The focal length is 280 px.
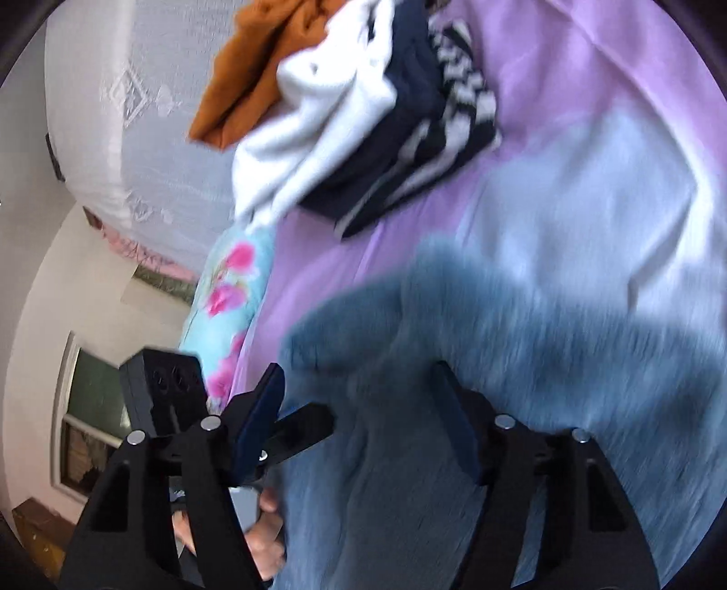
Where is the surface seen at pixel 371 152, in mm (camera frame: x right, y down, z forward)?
(7, -89, 155)

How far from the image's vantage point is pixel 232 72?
116 millimetres

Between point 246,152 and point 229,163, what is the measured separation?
521 millimetres

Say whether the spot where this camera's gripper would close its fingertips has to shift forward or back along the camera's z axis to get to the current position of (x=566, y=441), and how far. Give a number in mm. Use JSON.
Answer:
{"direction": "back", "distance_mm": 74}

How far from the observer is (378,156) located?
0.519ft

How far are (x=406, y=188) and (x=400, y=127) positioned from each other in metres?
0.041

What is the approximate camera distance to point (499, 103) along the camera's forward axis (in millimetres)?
111

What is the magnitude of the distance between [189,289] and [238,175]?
156.5 cm

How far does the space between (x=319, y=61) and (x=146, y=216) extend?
0.905 m

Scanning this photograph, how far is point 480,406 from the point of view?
0.077 m

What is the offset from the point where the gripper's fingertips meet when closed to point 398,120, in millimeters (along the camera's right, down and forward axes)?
(20, -136, 6)

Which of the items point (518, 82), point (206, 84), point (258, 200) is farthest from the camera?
point (206, 84)

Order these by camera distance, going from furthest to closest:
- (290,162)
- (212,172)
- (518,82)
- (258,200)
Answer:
(212,172), (258,200), (290,162), (518,82)

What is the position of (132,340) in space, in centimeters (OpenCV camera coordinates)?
(-143.2, 28.0, 130.0)

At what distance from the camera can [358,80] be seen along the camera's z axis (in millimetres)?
114

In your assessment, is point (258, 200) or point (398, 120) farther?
point (258, 200)

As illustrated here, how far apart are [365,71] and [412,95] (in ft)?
0.100

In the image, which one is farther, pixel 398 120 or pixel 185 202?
pixel 185 202

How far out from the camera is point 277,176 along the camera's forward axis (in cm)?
15.7

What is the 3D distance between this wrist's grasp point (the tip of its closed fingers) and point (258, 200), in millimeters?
131

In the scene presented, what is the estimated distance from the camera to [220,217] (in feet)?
2.304

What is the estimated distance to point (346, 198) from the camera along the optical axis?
19.4cm

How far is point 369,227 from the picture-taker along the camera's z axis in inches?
7.89

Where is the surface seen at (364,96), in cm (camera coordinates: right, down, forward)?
(0.2, -10.3, 11.7)

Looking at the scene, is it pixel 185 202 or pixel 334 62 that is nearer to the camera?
pixel 334 62

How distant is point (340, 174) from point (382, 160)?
31 millimetres

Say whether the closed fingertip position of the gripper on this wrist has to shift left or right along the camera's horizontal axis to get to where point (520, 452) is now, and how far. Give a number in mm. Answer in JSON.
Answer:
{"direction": "right", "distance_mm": 41}
